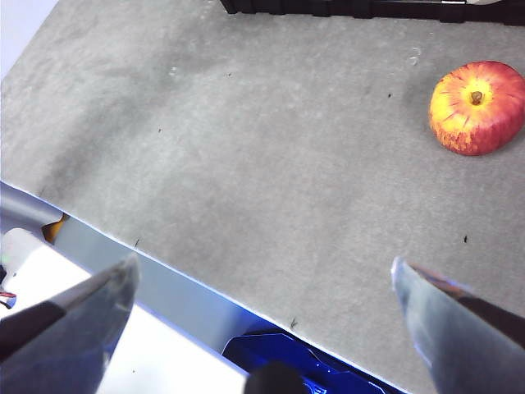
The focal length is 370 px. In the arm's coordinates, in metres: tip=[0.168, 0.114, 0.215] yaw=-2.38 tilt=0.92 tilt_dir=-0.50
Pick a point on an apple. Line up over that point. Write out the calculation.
Apple: at (477, 111)
Spot straight below the gripper: (359, 340)
Gap right in the image ≈ 0.115 m
Gap up in the image ≈ 0.151 m
Image right, in the arm's axes = (cos(yaw), sin(yaw)) = (cos(-2.38), sin(-2.38)) = (-0.724, -0.690)
Image up, in the arm's axes = (-sin(yaw), cos(yaw)) = (0.690, -0.724)
Move = gap right · image right + gap up · image up = 0.115 · (-0.724, -0.690) + 0.151 · (0.690, -0.724) = (0.021, -0.189) m
Target = tip + move = (0.168, 0.114) + (0.021, -0.189) = (0.189, -0.075) m
Distance to move = √(0.021² + (-0.189)²) = 0.190 m
Lined up before moving (within 0.02 m)? 0.190 ≥ 0.02, so no
